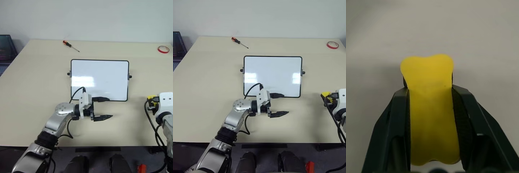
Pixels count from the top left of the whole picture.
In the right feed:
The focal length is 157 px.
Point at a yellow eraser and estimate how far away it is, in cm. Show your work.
Position in the image: (430, 101)
Edges: (426, 56), (433, 160)
Apparent size = sqrt((433 - 426)^2 + (160 - 56)^2) = 104 px
Physical size: about 6.1 cm
Depth = focal length * physical size / apparent size = 157 * 6.1 / 104 = 9.2 cm
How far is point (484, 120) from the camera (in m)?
0.065
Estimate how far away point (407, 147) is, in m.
0.065
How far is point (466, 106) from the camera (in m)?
0.071
